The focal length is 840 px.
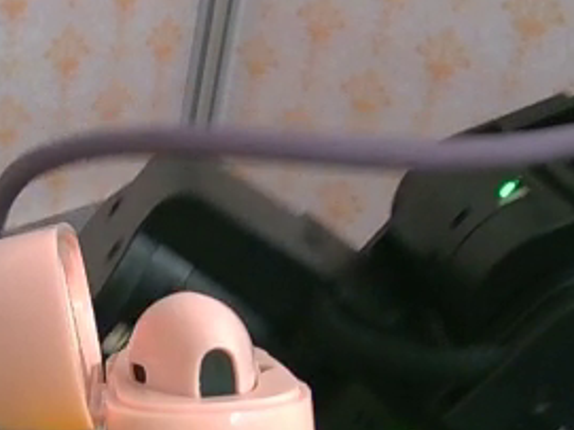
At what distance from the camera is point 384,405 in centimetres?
22.9

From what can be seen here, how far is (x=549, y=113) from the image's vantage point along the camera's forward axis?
0.252 metres

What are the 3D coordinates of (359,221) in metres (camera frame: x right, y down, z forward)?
(0.077, 0.007, 0.929)

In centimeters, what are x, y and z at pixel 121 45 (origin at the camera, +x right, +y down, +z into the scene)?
(-17.5, -17.9, 86.6)

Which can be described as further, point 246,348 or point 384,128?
point 384,128

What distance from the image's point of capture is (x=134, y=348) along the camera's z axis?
0.079 m

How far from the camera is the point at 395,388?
22.5 centimetres

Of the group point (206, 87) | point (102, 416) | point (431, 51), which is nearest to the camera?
point (102, 416)

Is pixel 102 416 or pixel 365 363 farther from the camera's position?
pixel 365 363

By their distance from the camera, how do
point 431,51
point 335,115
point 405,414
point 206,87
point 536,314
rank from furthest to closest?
1. point 206,87
2. point 335,115
3. point 431,51
4. point 405,414
5. point 536,314

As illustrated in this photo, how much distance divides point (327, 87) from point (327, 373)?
706 mm

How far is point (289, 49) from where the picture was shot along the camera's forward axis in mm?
926

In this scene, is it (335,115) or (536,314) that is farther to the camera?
(335,115)

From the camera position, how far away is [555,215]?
20.8cm

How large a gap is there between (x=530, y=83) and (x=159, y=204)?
65.4cm

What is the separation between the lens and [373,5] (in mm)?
859

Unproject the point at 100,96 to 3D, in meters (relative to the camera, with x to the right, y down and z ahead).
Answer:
(-0.197, -0.125, 0.866)

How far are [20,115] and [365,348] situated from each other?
0.644m

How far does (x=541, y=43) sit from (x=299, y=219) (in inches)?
23.73

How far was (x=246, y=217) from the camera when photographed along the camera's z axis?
0.695ft

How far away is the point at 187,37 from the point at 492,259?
788 mm

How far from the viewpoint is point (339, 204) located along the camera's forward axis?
93.8cm

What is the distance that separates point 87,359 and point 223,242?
13.4cm
